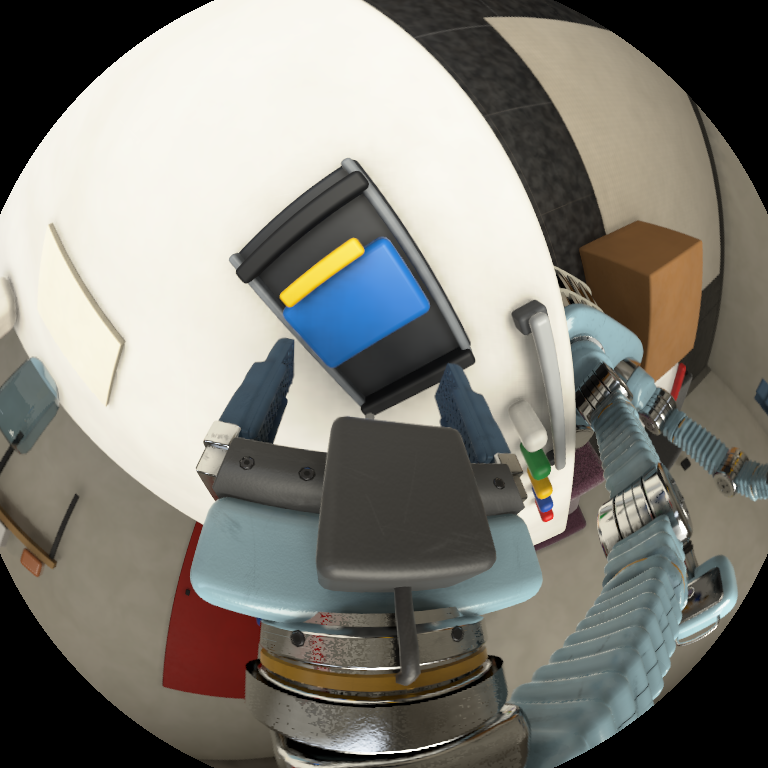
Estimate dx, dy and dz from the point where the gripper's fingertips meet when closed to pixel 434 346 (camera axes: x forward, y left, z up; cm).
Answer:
(5.3, -5.2, 2.3)

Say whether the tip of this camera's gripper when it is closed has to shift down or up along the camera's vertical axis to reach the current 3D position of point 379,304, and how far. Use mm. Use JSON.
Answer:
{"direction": "up", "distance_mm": 43}

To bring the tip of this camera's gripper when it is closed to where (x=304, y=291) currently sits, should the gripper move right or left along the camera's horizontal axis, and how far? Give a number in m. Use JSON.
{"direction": "left", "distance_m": 0.039}

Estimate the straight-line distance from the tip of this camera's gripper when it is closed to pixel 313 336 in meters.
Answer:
0.049

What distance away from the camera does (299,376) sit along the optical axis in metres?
0.235

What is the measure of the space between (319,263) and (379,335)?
65 mm

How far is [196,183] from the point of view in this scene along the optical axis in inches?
4.62

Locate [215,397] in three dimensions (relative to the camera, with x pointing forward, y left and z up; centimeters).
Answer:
(24.7, 19.4, -1.6)

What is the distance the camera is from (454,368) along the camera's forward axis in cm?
15.3

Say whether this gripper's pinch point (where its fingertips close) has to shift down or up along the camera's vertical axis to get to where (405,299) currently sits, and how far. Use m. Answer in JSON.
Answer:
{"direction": "up", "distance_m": 0.046}

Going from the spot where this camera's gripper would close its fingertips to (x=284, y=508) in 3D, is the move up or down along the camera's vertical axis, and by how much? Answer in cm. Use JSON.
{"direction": "down", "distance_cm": 4.2}

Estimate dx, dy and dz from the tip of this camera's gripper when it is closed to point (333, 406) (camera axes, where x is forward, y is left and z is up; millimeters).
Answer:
(100, 43, -33)

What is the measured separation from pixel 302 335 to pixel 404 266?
8.4 centimetres

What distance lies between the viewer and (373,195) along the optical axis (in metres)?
0.130

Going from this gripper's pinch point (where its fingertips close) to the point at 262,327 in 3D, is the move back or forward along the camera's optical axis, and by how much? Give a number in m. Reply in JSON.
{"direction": "forward", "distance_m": 0.044}

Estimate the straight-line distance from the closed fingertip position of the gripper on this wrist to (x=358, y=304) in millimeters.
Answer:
43

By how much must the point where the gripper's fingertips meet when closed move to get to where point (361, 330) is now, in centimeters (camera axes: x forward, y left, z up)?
(1.3, 0.6, 2.7)

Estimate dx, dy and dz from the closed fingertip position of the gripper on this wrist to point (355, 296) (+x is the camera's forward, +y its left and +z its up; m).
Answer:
(-0.002, 0.009, 0.047)

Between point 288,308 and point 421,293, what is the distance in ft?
0.297

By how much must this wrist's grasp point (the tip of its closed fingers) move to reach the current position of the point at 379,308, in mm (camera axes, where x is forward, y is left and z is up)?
(4, -6, 40)
